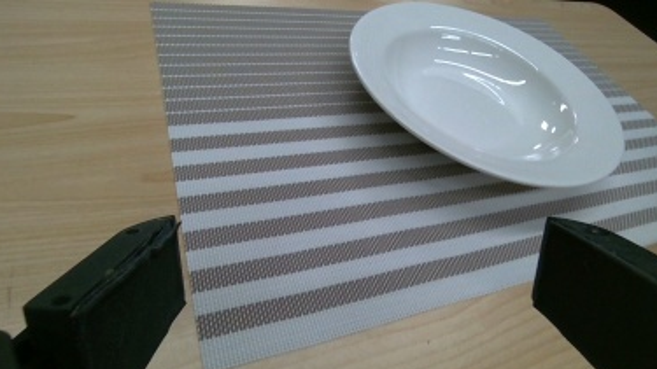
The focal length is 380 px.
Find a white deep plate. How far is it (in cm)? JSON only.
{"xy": [487, 86], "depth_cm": 32.4}
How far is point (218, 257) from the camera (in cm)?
18.5
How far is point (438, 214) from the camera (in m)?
0.24
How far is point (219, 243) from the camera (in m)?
0.19
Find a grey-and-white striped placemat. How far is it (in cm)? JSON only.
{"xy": [303, 200], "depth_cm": 21.8}
